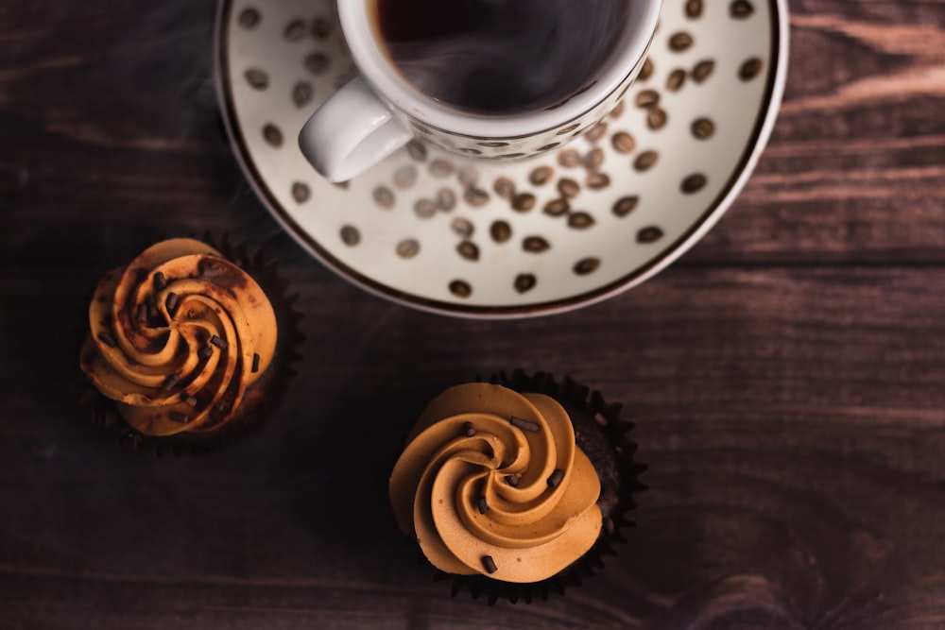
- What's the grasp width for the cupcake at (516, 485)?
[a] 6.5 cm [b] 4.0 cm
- a
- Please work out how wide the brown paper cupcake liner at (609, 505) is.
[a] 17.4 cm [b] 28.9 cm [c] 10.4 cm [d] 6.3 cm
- d
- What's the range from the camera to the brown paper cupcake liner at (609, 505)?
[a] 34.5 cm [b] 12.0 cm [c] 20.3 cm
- a
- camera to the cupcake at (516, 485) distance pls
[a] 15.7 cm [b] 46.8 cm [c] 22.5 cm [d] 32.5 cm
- d
